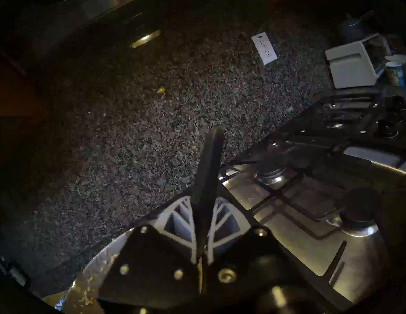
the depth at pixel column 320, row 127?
The depth is 0.403 metres.

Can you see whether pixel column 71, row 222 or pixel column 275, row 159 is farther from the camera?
Pixel column 71, row 222 is farther.

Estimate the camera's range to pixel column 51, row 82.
Somewhere near 0.384 metres.

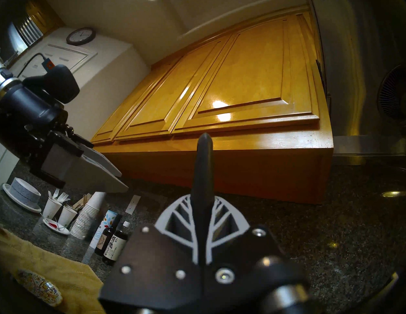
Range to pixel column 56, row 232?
0.588 metres.

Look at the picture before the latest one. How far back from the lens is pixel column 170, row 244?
Looks like 0.071 metres.

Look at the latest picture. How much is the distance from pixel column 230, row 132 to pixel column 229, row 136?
My estimate is 0.013 metres.

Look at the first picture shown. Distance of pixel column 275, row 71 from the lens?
Depth: 0.557 metres.

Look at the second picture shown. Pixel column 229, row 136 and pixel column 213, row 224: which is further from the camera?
Pixel column 229, row 136 sits farther back.

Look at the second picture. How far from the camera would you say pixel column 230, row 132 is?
The camera is 0.411 metres from pixel column 230, row 132.

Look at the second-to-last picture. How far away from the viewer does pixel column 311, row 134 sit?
Estimated at 0.400 metres.

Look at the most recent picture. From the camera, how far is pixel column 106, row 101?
It's 1.139 metres away.

